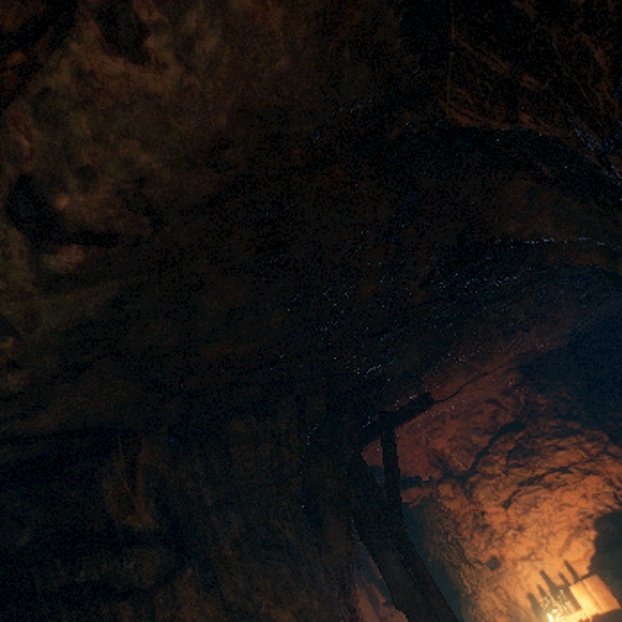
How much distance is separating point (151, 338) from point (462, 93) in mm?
2713

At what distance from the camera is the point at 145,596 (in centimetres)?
487

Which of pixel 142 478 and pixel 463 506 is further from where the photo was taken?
pixel 463 506

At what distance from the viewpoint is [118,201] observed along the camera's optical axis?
133 inches

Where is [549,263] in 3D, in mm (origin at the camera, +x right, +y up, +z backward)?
(2486, 475, -6006)

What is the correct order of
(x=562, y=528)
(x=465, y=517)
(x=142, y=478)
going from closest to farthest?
1. (x=142, y=478)
2. (x=562, y=528)
3. (x=465, y=517)

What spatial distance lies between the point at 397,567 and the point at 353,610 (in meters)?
0.73

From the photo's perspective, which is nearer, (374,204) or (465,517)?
(374,204)

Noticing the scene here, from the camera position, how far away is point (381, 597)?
40.3 ft

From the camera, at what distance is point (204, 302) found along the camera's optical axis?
4319 millimetres

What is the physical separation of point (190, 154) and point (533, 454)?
31.2ft

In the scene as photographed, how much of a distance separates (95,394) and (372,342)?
2942 mm

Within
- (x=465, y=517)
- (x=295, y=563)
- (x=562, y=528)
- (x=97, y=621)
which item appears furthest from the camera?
(x=465, y=517)

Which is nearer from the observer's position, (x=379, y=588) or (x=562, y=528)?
(x=562, y=528)

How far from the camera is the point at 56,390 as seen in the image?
4.28 metres

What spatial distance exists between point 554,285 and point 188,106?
240 inches

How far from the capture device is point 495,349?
8.51 m

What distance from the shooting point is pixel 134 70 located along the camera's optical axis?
3100mm

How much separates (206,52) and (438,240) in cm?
277

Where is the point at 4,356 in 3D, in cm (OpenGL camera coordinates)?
(-213, -33, -397)

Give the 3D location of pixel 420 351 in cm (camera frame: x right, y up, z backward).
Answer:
(143, -54, -742)

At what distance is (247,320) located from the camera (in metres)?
4.74

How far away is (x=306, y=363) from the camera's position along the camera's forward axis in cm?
582
